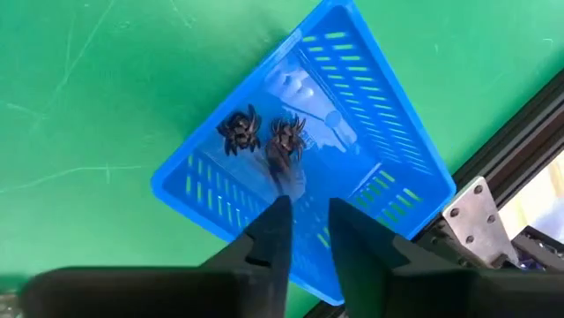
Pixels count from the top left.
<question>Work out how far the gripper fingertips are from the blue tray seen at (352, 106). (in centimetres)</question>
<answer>8.2</answer>
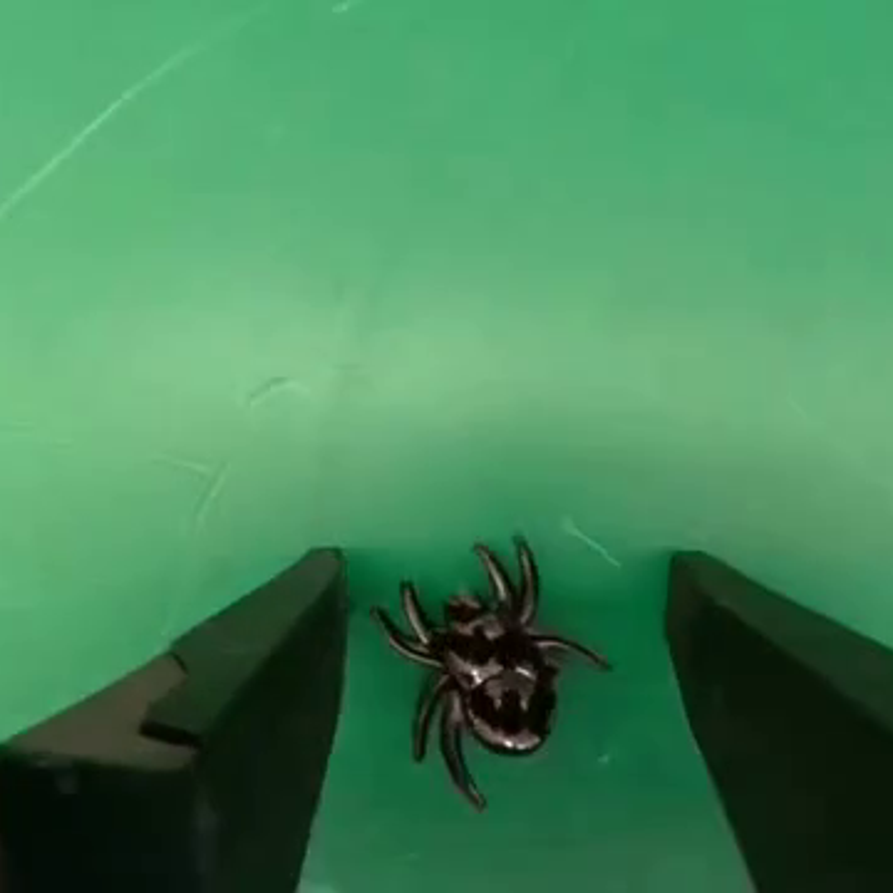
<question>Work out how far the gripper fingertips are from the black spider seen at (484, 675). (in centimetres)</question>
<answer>1.3</answer>
